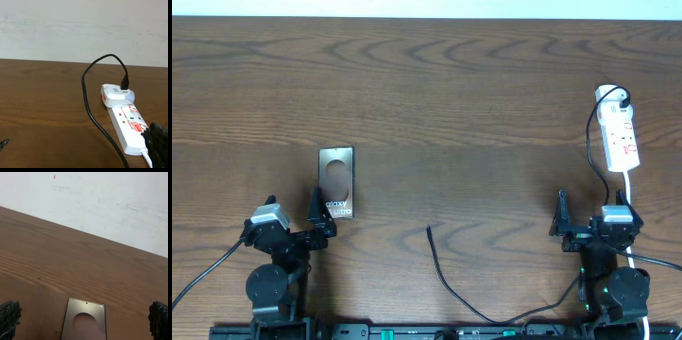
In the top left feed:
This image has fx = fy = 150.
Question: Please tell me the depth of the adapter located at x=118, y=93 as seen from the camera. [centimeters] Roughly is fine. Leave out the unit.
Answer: 35

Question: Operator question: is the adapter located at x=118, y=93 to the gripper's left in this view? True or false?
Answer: False.

